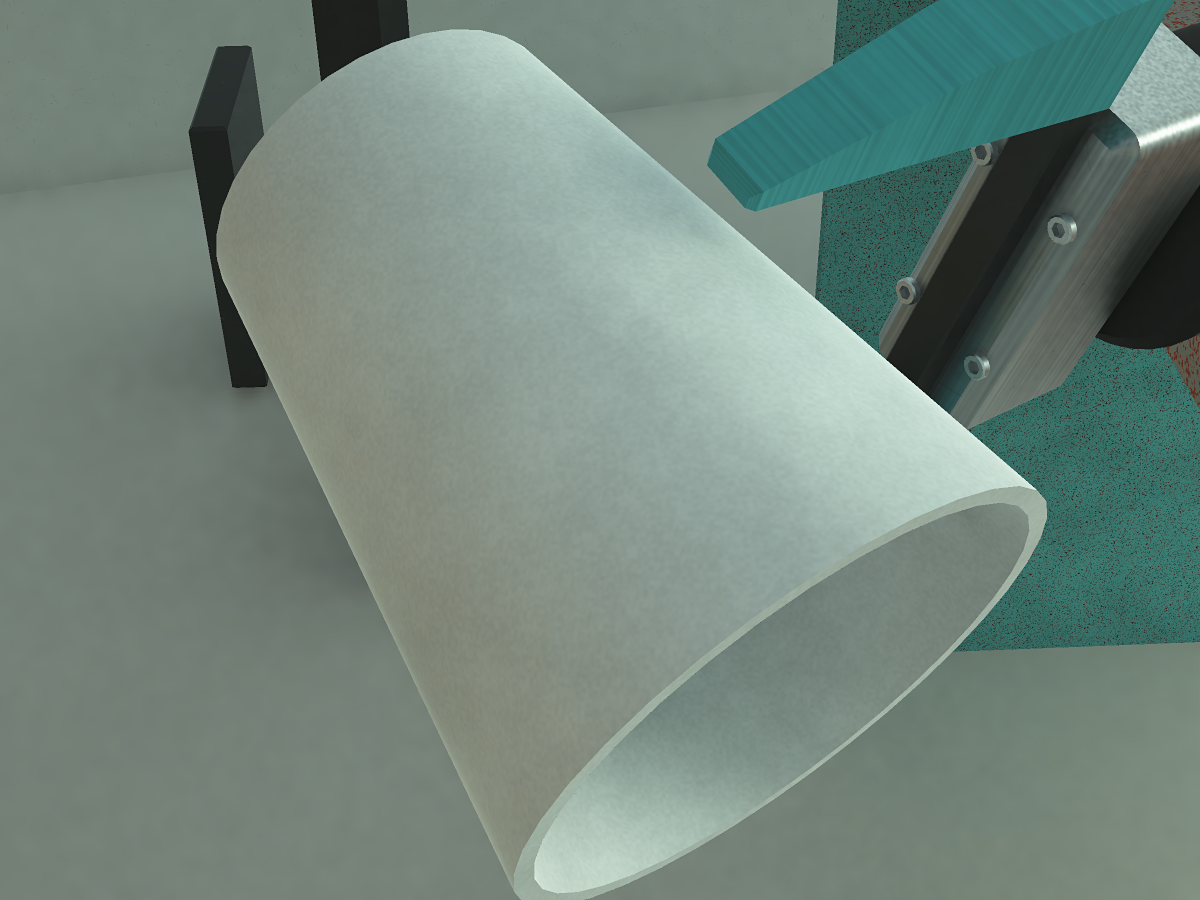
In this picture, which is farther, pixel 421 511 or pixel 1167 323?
pixel 1167 323

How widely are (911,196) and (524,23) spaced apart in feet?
4.52

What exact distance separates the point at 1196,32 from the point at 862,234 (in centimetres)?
118.7

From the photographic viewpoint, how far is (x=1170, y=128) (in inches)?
10.24

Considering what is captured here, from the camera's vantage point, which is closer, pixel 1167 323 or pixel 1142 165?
pixel 1142 165

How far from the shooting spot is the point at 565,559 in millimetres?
195

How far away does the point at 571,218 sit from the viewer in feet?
0.72

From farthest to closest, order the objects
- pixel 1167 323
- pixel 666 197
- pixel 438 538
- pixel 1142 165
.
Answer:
pixel 1167 323 > pixel 1142 165 > pixel 666 197 > pixel 438 538

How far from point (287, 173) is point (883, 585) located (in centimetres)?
10.7

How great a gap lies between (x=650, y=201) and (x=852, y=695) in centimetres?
8.5

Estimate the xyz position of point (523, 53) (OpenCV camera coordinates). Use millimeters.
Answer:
(-11, -59, 250)

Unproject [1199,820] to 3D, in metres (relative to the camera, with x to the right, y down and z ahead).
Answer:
(0.568, 0.351, 1.602)

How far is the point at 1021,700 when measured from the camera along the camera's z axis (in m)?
1.73

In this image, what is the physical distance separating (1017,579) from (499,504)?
159.6cm

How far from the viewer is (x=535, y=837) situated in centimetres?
19.9

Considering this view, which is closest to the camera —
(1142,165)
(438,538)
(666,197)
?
(438,538)

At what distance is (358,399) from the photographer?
8.66 inches

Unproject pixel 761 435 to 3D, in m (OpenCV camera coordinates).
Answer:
(0.019, -0.002, 0.196)

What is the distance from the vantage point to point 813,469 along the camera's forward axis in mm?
193

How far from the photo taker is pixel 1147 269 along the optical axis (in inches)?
11.81

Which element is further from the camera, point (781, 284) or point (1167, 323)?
point (1167, 323)

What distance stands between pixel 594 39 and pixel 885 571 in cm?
258.4

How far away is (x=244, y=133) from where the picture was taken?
6.856ft
